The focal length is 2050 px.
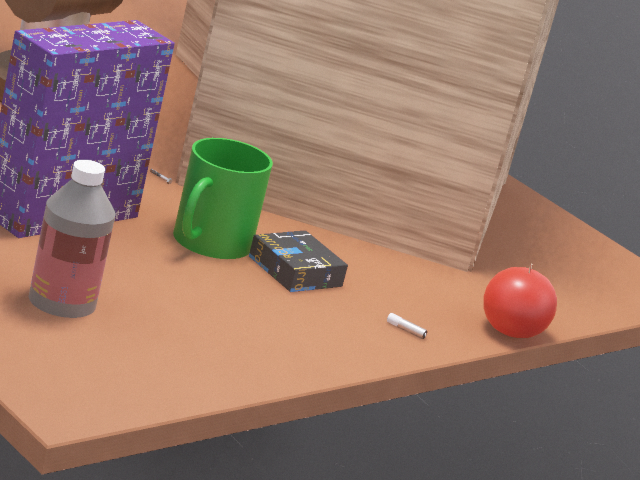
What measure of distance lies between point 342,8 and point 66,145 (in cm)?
34.3

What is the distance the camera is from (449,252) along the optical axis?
229.9 centimetres

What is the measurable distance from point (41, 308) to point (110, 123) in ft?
0.802

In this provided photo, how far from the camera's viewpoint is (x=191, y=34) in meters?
2.674

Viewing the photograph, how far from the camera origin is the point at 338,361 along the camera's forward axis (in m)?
2.036

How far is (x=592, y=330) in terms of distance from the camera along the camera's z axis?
2240 mm

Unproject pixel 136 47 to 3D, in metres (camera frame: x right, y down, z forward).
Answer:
(-0.189, -0.198, 2.113)

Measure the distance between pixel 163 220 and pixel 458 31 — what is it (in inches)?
15.00

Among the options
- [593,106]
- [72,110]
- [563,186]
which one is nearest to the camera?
[72,110]

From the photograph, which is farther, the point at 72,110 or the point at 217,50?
the point at 217,50

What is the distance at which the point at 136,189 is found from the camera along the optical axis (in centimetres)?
221.1

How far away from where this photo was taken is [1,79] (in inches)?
95.43

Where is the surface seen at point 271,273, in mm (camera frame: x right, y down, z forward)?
(-52, 36, 2176)

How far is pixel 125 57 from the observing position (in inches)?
82.99

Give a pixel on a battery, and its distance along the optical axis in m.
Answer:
[407, 326], 2.126 m

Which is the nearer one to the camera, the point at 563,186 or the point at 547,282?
the point at 547,282

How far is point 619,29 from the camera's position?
5462mm

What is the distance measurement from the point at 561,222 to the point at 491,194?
0.259m
